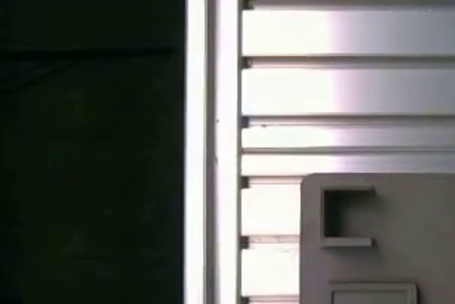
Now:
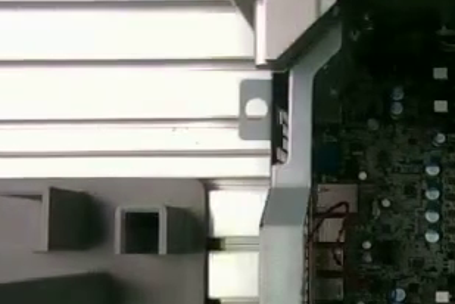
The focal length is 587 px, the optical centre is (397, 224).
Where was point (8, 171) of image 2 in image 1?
[430, 167]
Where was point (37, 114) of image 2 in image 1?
out of view
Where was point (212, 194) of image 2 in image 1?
out of view
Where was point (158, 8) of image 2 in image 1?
out of view
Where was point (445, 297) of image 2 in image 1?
out of view
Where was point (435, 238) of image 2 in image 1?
out of view
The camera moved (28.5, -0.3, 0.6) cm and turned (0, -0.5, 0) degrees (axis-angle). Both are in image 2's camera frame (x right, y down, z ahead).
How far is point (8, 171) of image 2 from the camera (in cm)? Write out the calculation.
In image 1: (430, 167)
Lens distortion: too large to triangulate
Estimated depth ~ 38.6 cm
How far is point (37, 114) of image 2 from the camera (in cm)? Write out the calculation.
In image 1: out of view, so can't triangulate
Estimated depth ~ 38.7 cm
